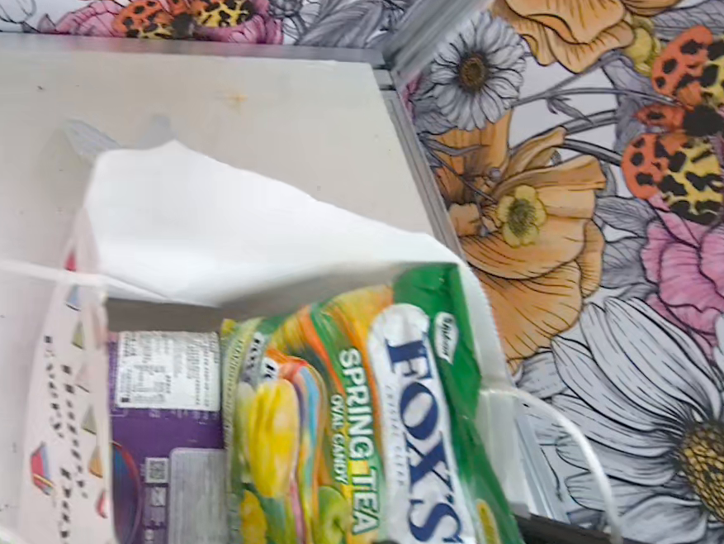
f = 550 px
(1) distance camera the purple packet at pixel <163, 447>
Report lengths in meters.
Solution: 0.277 meters, roughly.
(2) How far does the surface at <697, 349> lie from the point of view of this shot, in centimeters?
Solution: Somewhere near 59.8 centimeters.
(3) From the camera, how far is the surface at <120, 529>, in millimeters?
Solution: 264 millimeters from the camera.
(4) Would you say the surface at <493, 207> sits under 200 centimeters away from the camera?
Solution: yes
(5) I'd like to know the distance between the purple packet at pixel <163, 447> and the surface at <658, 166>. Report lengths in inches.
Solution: Somewhere around 20.0 inches.
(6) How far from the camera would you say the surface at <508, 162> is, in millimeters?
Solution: 704 millimeters.
